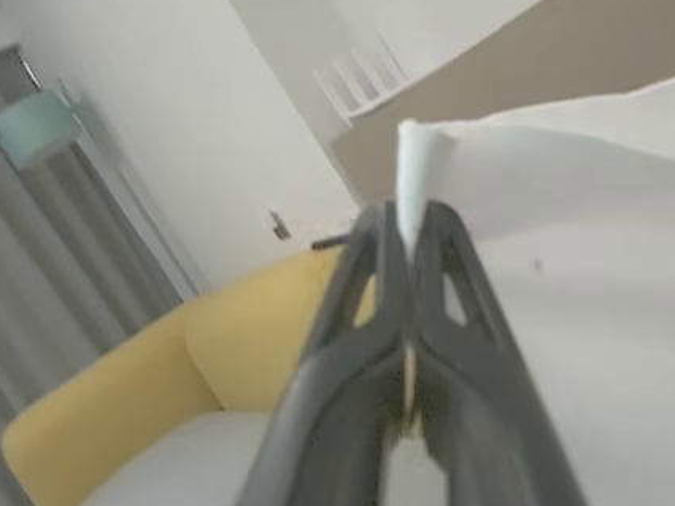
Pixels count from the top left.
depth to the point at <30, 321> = 11 feet
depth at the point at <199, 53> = 7 feet
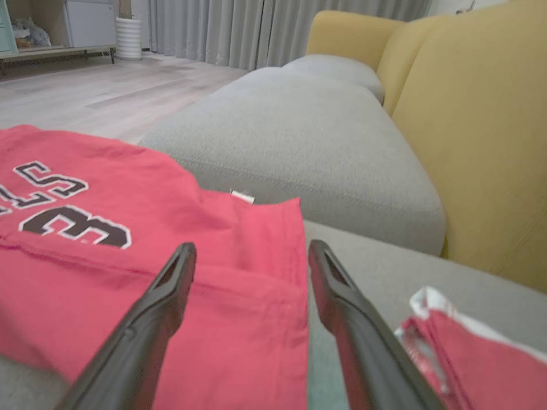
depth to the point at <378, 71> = 7 feet
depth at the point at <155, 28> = 11 feet
